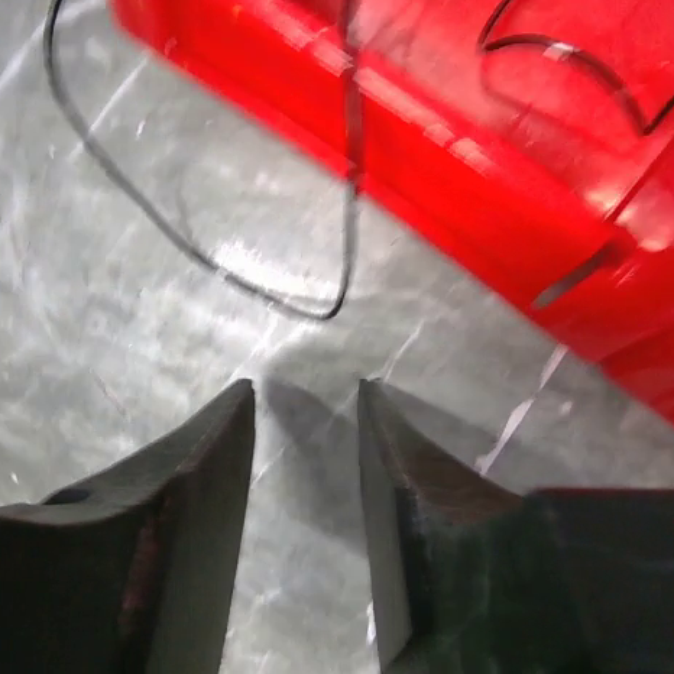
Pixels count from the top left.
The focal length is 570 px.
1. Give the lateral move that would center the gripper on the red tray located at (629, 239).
The side offset from the fingertips to the red tray located at (629, 239) works out to 5.3 cm to the right.
